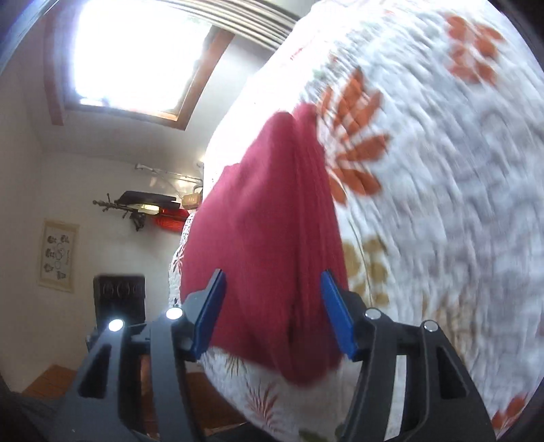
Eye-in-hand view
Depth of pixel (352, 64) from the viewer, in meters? 0.173 m
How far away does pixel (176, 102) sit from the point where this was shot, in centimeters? 180.5 cm
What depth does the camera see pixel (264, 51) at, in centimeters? 127.7 cm
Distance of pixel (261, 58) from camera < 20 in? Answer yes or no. no
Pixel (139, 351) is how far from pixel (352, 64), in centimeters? 29.7 cm
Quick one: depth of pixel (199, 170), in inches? 108.4 in
